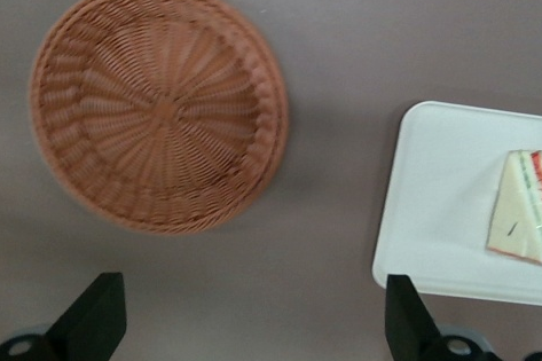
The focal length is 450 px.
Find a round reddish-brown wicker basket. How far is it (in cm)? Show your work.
Pixel: (157, 96)
Opposite edges: (31, 107), (287, 107)
Span in the image = 287 - 31 = 256 px
Physical span ~ 28.9 cm
Depth = focal length * physical span / span in the image = 450 * 28.9 / 256 = 50.8 cm
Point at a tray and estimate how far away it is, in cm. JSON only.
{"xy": [453, 148], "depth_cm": 57.0}
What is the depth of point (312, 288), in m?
0.621
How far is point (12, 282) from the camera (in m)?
0.616
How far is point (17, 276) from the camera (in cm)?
61.4
